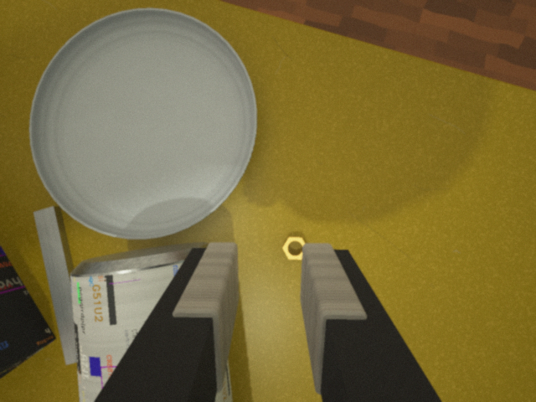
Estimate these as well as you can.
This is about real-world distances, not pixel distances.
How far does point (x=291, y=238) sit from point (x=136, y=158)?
111 millimetres

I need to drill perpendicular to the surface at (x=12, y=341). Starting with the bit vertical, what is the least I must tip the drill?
90 deg

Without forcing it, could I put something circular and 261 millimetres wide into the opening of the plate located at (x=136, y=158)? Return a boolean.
false

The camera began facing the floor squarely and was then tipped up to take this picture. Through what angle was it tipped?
5 deg

